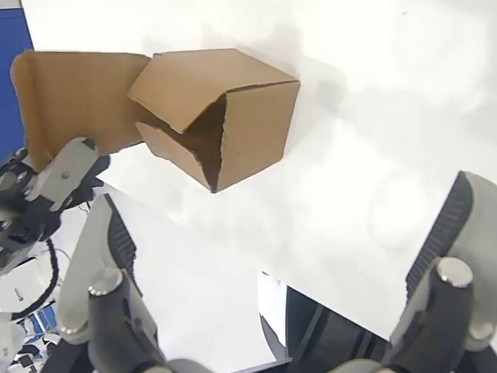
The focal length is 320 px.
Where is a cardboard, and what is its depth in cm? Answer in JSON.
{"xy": [241, 98], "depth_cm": 20.7}
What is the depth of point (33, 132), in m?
0.20
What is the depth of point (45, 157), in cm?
21.7
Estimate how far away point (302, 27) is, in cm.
24.0
